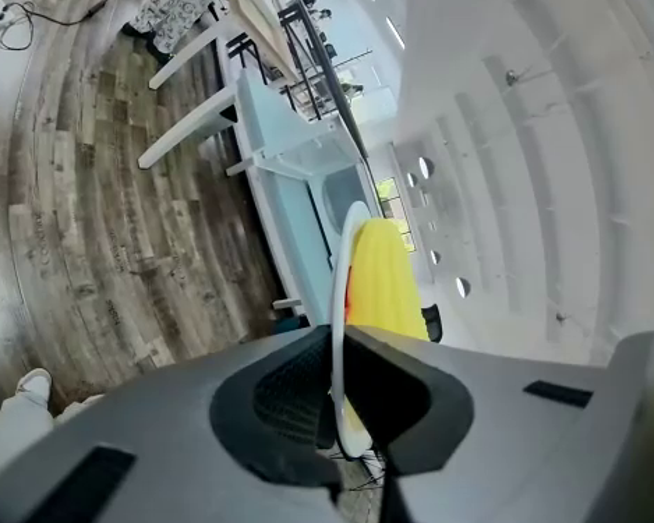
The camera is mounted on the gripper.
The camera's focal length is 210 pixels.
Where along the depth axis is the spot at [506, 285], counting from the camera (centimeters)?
The camera is 430.5 cm from the spot at [506, 285].
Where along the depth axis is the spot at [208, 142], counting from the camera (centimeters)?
The camera is 128.9 cm from the spot at [208, 142].
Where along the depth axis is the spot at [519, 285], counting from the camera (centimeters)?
The camera is 384.8 cm from the spot at [519, 285].
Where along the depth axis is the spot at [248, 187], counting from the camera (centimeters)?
The camera is 169.3 cm from the spot at [248, 187].
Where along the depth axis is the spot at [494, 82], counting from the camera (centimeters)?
The camera is 220.8 cm from the spot at [494, 82].
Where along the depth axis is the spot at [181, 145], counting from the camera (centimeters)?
The camera is 106.4 cm from the spot at [181, 145].
